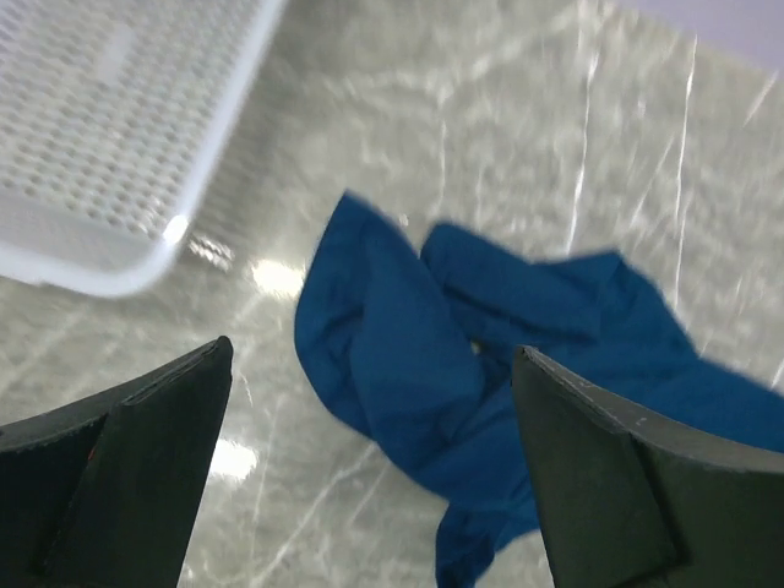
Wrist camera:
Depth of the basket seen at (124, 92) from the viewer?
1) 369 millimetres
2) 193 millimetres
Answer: 1
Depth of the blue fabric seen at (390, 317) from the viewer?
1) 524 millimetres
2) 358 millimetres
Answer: 2
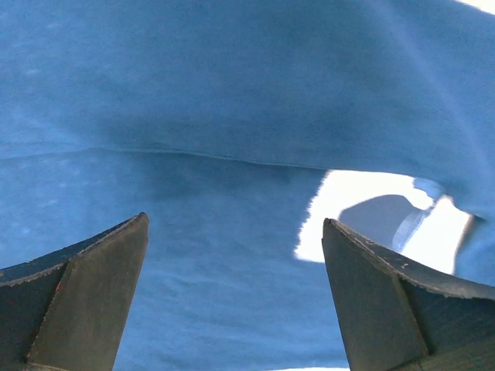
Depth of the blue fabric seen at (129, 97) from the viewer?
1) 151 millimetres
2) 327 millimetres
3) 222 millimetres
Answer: 1
